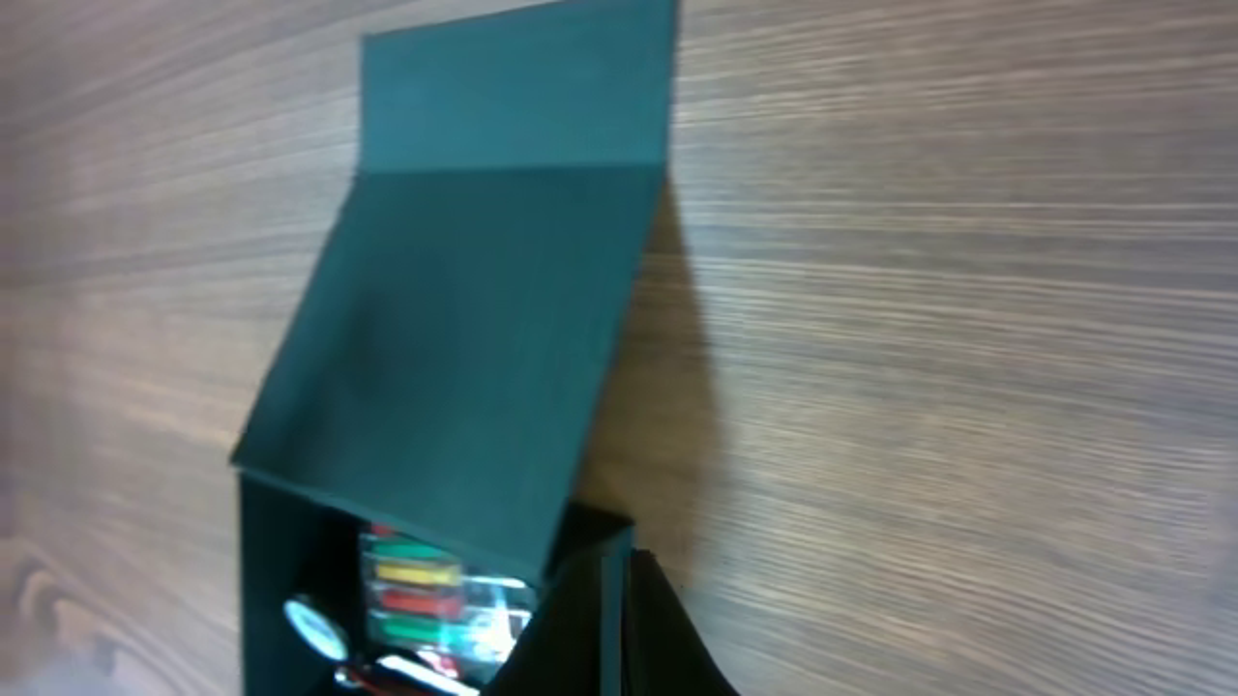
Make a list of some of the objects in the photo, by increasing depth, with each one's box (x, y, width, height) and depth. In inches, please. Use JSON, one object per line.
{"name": "dark green box", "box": [232, 0, 445, 696], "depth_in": 11.4}
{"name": "clear plastic case", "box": [360, 526, 178, 158], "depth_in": 12.3}
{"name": "round silver object", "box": [282, 595, 66, 68], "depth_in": 13.8}

